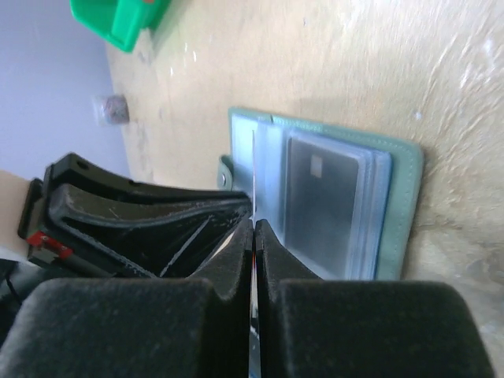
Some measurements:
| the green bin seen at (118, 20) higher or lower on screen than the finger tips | higher |
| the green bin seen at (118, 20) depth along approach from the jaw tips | 10.0 inches |
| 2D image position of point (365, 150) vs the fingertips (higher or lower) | higher |
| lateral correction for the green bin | left |
